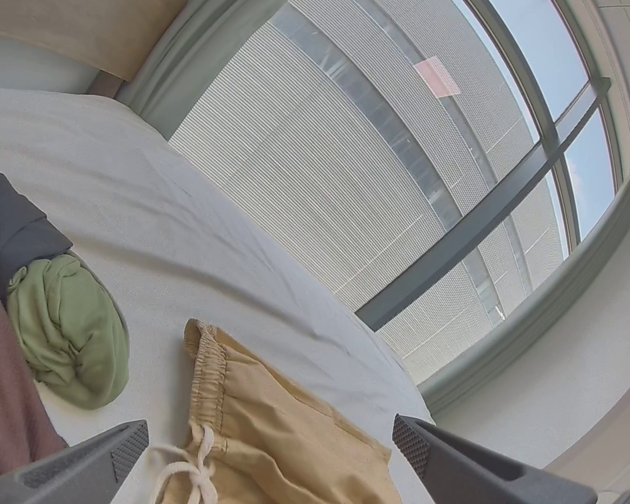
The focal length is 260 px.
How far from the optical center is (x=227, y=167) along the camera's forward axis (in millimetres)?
1098

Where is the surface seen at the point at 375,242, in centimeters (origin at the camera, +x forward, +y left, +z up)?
(138.4, -31.6, 5.3)

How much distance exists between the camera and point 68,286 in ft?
0.470

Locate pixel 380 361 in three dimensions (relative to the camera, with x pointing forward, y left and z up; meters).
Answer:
(1.006, -0.276, -0.434)

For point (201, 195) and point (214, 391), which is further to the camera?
point (201, 195)

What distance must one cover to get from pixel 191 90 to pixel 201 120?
176 mm

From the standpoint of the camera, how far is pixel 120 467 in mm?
49

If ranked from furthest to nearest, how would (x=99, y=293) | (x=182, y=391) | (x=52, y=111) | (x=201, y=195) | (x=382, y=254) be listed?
(x=382, y=254)
(x=201, y=195)
(x=52, y=111)
(x=182, y=391)
(x=99, y=293)

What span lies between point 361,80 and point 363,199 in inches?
21.22

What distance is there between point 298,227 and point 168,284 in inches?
38.29

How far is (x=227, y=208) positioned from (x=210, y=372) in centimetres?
72.3

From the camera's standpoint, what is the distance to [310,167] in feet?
3.863

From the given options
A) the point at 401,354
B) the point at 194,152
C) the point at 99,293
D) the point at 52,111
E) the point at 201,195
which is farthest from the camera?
the point at 401,354

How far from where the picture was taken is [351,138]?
117.1cm

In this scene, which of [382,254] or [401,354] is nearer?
[382,254]

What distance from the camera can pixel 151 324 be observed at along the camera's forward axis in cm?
24.4

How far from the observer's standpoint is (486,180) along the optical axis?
1390 millimetres

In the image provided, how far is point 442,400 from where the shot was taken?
163.5 cm

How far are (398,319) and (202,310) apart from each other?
1367 millimetres

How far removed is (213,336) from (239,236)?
48.7cm

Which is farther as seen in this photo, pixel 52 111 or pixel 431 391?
pixel 431 391

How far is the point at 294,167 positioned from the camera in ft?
3.811

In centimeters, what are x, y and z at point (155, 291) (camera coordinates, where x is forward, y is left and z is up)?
(28.6, 19.7, -4.5)
